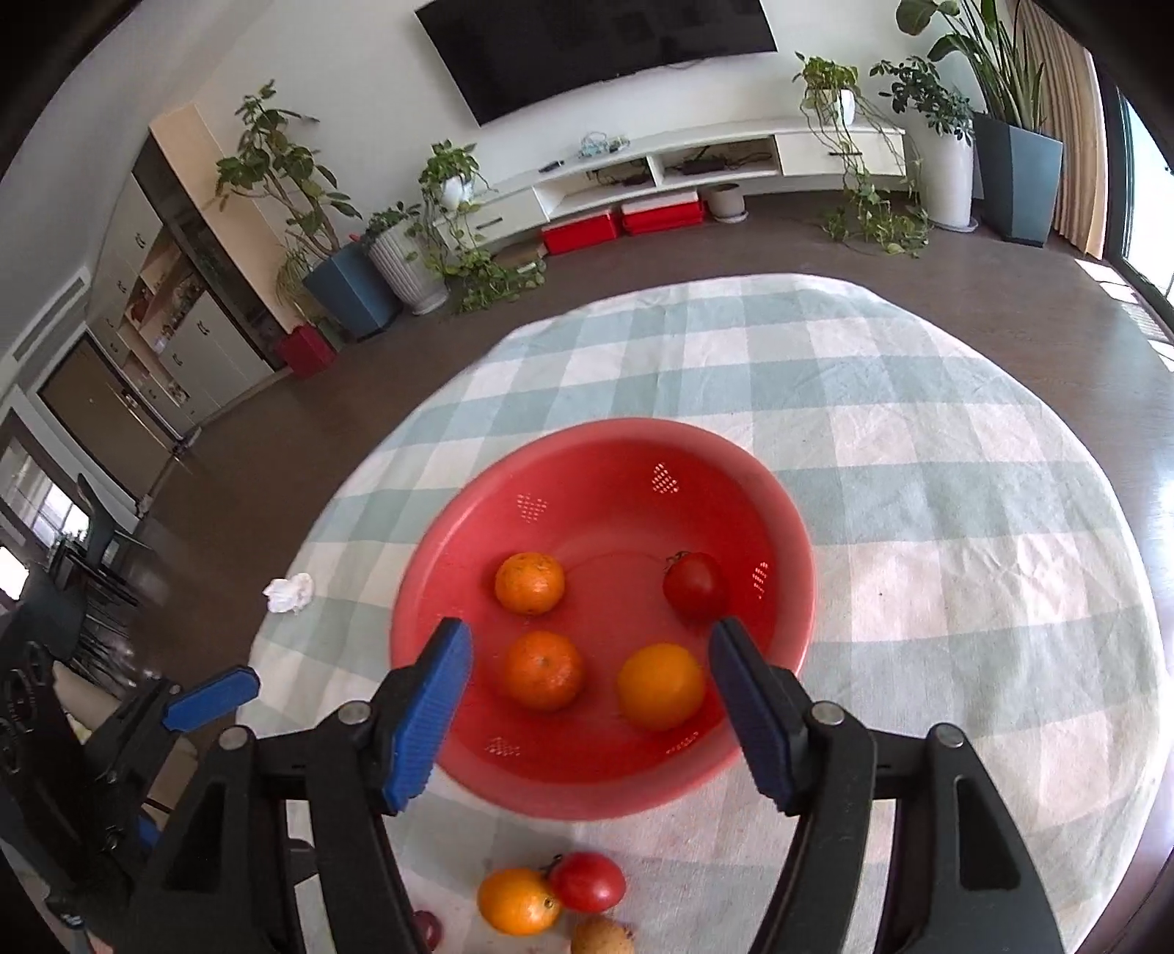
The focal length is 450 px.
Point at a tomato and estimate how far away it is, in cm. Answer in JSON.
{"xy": [693, 583], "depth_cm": 20.2}
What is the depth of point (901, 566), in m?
0.189
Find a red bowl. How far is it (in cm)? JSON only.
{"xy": [440, 541], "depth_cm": 23.6}
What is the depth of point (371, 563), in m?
0.327
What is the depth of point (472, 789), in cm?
14.5
